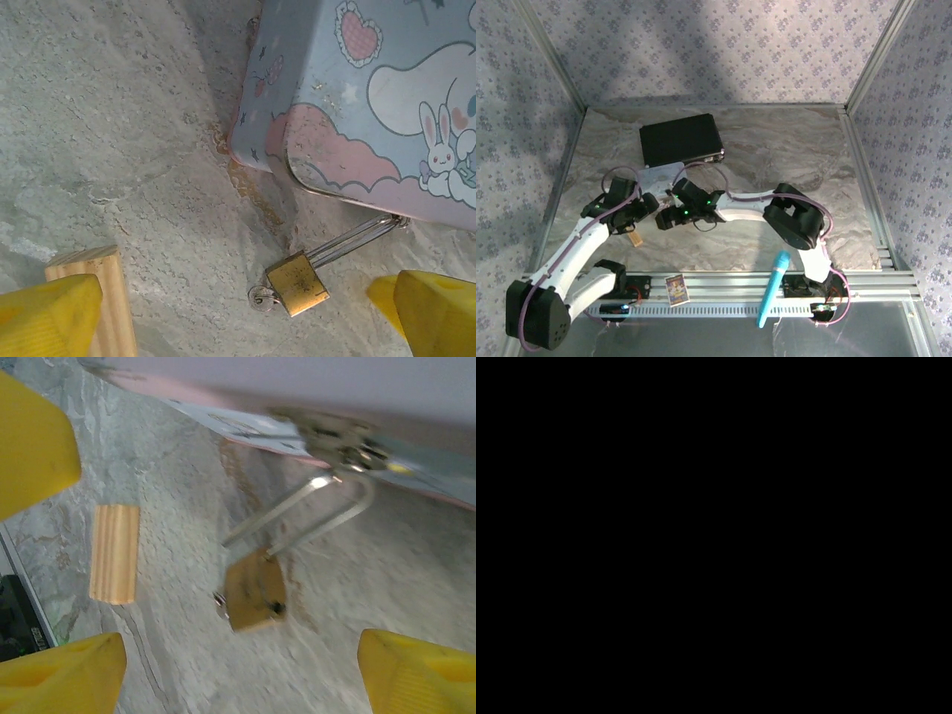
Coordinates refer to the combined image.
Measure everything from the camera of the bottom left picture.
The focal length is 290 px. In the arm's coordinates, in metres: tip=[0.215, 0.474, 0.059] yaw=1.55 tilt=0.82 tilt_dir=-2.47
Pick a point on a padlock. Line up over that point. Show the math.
Padlock: at (255, 589)
Spot straight below the gripper: (290, 628)
Offset right in the image ≈ -0.006 m
Offset up in the image ≈ 0.017 m
Image right, in the arm's axes = (cos(yaw), sin(yaw)) = (cos(1.55), sin(1.55)) = (0.021, 1.000)
Image up, in the arm's axes = (-sin(yaw), cos(yaw)) = (-1.000, 0.021)
Move = offset right · image right + offset up · image up = -0.006 · (0.021, 1.000) + 0.017 · (-1.000, 0.021) = (-0.017, -0.006) m
Target = tip + move = (0.215, 0.474) + (-0.017, -0.006) = (0.198, 0.468) m
Distance to move = √((-0.017)² + (-0.006)²) = 0.018 m
Already lined up (within 0.02 m)? 0.018 < 0.02, so yes
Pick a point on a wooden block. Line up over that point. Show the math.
Wooden block: at (114, 551)
Spot straight below the gripper: (290, 628)
Offset right in the image ≈ -0.107 m
Offset up in the image ≈ 0.038 m
Image right, in the arm's axes = (cos(yaw), sin(yaw)) = (cos(1.55), sin(1.55)) = (0.021, 1.000)
Image up, in the arm's axes = (-sin(yaw), cos(yaw)) = (-1.000, 0.021)
Move = offset right · image right + offset up · image up = -0.107 · (0.021, 1.000) + 0.038 · (-1.000, 0.021) = (-0.040, -0.106) m
Target = tip + move = (0.215, 0.474) + (-0.040, -0.106) = (0.175, 0.368) m
Distance to move = √((-0.040)² + (-0.106)²) = 0.113 m
Already lined up (within 0.02 m)? 0.113 ≥ 0.02, so no
